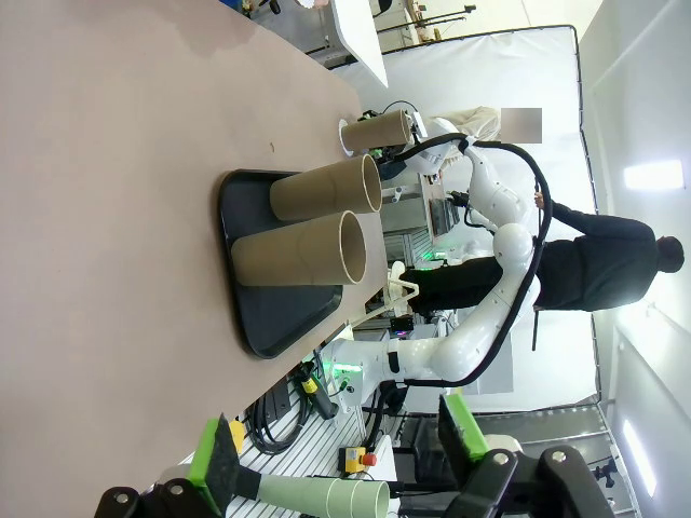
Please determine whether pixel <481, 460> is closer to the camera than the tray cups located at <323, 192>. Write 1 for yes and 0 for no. 1
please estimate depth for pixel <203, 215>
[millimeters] It's roughly 435 mm from the lens.
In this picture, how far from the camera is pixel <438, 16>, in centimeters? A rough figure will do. It's roughly 346 cm from the lens.
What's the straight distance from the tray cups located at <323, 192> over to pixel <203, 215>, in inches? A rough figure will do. It's about 7 in.
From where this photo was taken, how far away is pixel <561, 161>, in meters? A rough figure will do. 2.70 m or so.
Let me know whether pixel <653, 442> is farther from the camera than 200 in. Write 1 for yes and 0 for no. 0
